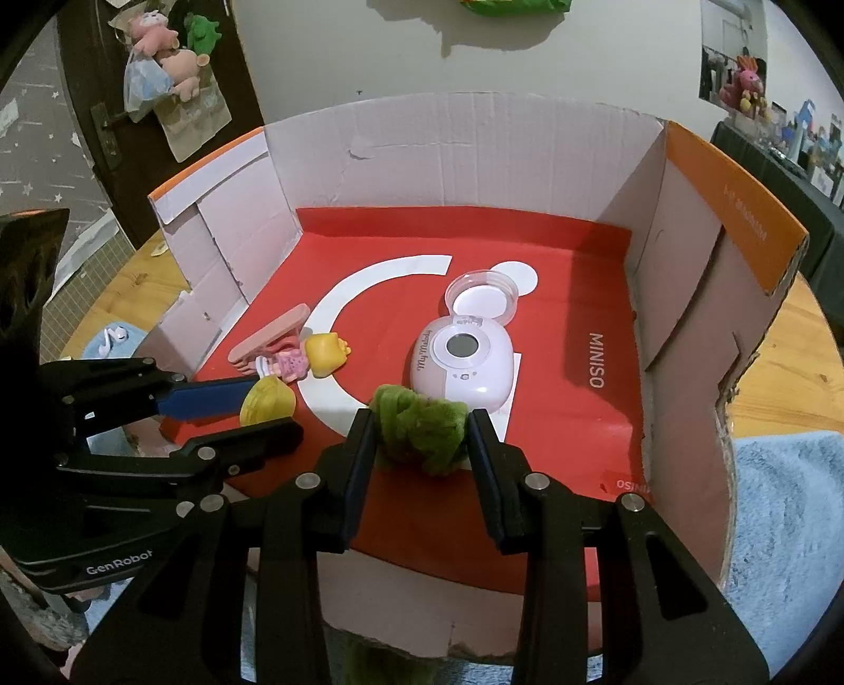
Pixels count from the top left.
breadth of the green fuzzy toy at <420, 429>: 1.3 inches.
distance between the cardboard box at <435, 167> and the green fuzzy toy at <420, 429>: 6.5 inches.
